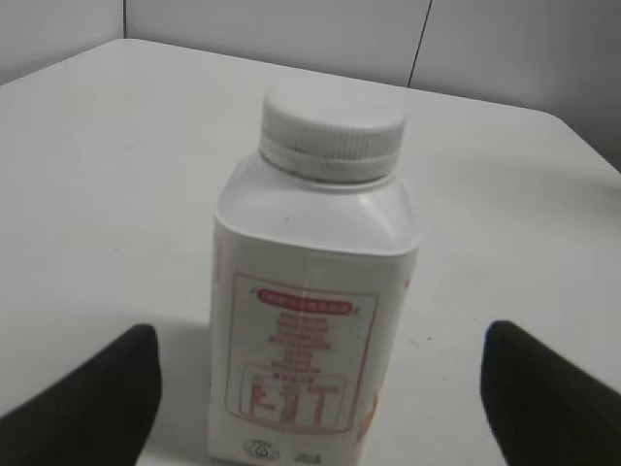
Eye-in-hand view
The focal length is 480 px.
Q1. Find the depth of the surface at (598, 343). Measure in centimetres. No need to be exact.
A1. The estimated depth of the surface at (598, 343) from the camera is 25 cm.

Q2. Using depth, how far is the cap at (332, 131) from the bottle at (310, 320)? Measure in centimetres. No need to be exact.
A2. A straight line from the cap at (332, 131) to the bottle at (310, 320) would be 5 cm long.

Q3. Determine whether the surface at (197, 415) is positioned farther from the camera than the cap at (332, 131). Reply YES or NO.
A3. YES

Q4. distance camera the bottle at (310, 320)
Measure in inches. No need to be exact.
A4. The camera is separated from the bottle at (310, 320) by 5 in.

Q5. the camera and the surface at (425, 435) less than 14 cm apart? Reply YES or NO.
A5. NO

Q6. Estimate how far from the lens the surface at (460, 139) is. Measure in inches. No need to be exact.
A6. Seen from the camera, the surface at (460, 139) lies at a depth of 19 in.

